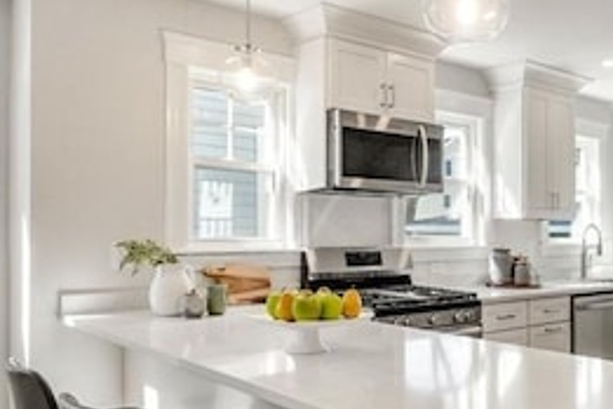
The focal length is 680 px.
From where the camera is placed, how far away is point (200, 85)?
3.78m

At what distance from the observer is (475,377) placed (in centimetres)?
172

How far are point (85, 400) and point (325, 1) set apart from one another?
228cm

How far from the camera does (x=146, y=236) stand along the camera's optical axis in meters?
3.52

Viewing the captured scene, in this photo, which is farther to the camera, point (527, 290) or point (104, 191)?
point (527, 290)

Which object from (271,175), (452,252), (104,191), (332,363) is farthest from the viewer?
(452,252)

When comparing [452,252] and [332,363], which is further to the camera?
[452,252]

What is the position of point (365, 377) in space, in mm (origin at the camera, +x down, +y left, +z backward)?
(454, -162, -1758)

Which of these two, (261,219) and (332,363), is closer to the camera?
(332,363)

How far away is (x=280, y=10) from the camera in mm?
3817

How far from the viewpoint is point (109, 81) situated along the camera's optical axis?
345 centimetres

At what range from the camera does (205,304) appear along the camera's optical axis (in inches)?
124

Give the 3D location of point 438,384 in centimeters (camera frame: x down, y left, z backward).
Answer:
(45, -33, -165)

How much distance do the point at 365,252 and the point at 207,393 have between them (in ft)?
6.16

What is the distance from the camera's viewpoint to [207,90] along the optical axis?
3.82 meters

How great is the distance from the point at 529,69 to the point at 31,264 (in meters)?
3.43

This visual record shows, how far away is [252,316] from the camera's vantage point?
3.13 meters

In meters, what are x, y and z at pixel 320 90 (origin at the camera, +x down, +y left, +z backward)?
(-0.63, -0.10, -3.83)

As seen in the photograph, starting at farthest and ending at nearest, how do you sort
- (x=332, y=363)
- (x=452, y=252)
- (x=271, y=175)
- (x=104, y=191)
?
(x=452, y=252), (x=271, y=175), (x=104, y=191), (x=332, y=363)

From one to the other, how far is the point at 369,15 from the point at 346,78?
374 millimetres

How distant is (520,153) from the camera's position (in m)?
4.85

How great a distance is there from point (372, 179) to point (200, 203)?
3.10 feet

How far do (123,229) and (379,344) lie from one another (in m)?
1.65
